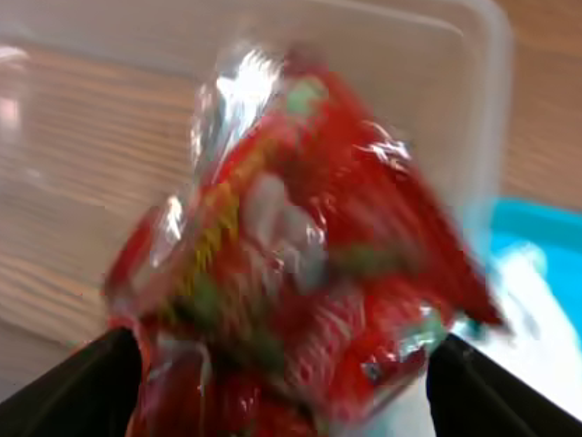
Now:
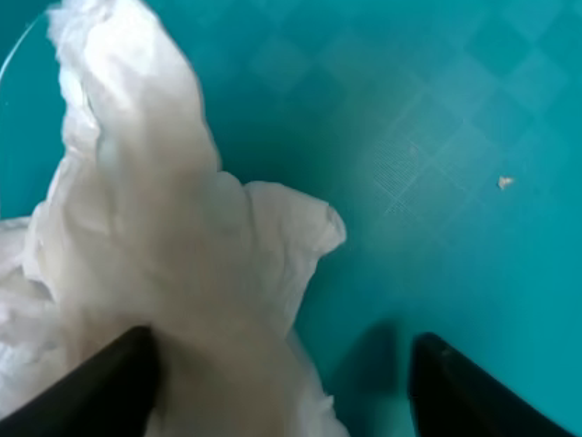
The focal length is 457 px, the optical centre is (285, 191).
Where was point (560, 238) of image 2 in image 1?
out of view
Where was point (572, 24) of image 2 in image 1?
out of view
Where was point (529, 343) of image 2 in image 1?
out of view
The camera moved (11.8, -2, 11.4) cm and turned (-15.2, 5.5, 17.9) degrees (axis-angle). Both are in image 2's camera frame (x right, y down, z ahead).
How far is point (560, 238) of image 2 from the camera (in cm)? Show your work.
Same point in image 1: out of view, so can't triangulate
Depth by eye ≈ 11.3 cm
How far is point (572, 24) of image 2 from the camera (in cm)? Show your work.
Same point in image 1: out of view, so can't triangulate
Depth by eye ≈ 11.3 cm
